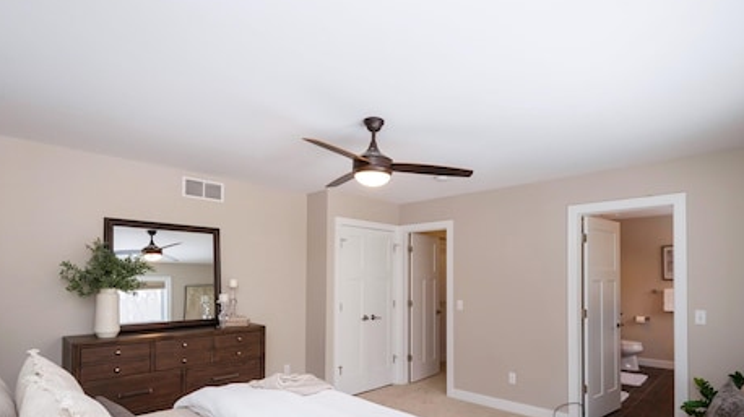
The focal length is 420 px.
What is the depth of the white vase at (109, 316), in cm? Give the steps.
Endpoints: (107, 288), (107, 338)
Real size ≈ 39.2 cm
Size in pixels = 338 - 288 = 50 px
Distance from the camera = focal length · real size / size in pixels = 420 · 39.2 / 50 = 329.3 cm
